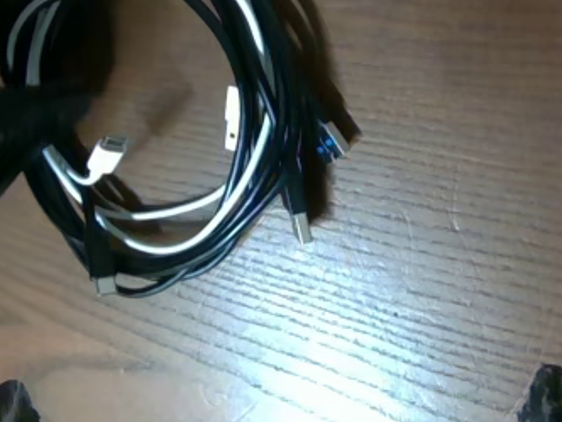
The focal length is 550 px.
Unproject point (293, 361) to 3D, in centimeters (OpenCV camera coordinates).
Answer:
(0.5, 6.4, 23.1)

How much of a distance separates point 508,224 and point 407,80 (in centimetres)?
6.1

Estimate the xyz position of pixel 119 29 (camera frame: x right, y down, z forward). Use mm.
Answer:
(-66, -74, 225)

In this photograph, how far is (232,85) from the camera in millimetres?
212

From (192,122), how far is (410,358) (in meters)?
0.127

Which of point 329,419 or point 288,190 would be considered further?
point 329,419

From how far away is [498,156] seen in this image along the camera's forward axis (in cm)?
18.8

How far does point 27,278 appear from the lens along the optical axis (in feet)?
0.893

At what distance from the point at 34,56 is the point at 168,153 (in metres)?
0.069

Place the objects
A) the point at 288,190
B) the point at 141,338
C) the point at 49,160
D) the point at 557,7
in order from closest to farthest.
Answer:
1. the point at 557,7
2. the point at 288,190
3. the point at 49,160
4. the point at 141,338

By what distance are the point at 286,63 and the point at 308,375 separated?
4.98 inches

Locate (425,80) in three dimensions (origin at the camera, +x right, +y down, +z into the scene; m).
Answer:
(0.049, -0.044, 0.190)

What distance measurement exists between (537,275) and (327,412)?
10.2cm

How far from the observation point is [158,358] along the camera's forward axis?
255mm

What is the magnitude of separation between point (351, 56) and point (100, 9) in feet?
0.350

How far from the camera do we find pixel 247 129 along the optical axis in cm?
20.3

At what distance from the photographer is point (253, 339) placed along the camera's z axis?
236 millimetres

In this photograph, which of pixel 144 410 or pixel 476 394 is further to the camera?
pixel 144 410

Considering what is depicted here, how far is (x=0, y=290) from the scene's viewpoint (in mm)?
281

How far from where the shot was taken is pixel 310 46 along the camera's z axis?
0.659 ft

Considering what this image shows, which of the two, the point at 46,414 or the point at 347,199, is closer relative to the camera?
the point at 347,199

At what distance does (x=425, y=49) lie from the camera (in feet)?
0.618

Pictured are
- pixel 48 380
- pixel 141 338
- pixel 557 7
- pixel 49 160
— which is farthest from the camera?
pixel 48 380
